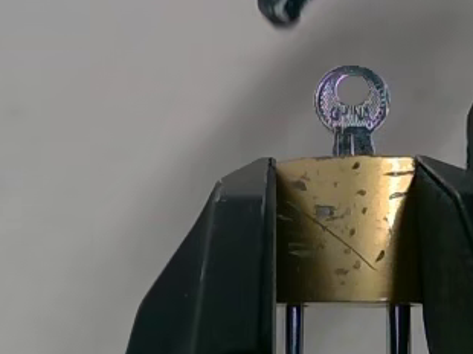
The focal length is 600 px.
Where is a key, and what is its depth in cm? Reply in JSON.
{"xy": [350, 106], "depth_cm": 11.5}
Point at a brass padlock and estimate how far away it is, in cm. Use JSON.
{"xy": [347, 226], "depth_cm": 9.6}
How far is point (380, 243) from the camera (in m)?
0.095
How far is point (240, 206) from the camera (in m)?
0.083
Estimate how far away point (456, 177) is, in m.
0.091
